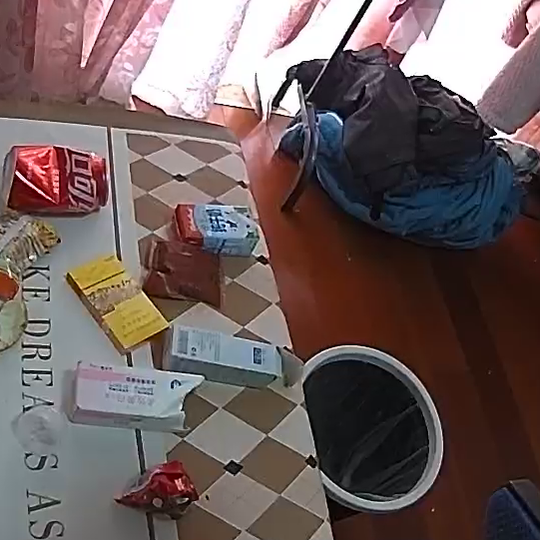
In a list sorted by decreasing x-coordinate, would an object exactly at the image centre come before or after the crumpled red wrapper at [157, 488]?
[A] before
[B] after
[A]
Which way should the pink-and-white box at [125, 398] be pushed to move it toward the nearest side edge of the photo, left or right?
[A] right
[B] left
[B]
